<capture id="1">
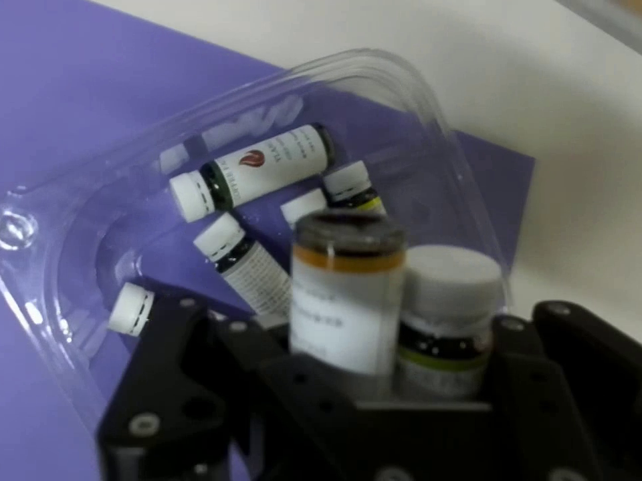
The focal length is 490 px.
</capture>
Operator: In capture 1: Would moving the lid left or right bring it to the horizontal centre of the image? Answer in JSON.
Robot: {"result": "right"}
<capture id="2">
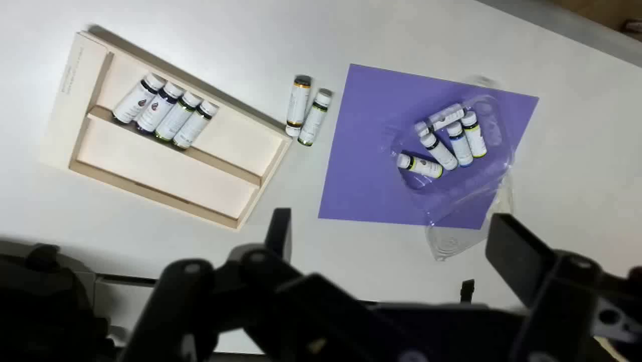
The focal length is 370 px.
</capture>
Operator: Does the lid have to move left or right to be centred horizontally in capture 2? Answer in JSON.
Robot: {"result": "left"}
